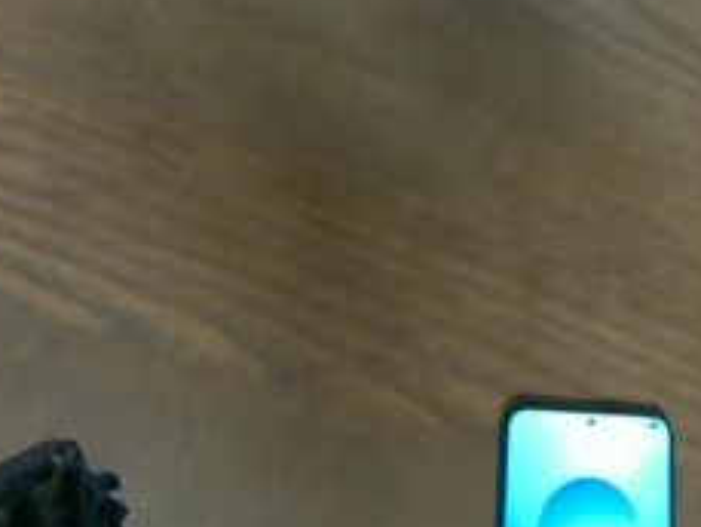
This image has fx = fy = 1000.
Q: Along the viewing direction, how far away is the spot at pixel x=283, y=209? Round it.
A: 43 centimetres
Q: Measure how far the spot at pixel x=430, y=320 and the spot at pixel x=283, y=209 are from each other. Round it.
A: 8 centimetres
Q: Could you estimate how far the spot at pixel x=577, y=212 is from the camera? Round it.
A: 45 centimetres
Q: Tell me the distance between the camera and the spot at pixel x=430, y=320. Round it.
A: 43 centimetres
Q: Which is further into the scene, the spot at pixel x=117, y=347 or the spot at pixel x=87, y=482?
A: the spot at pixel x=117, y=347
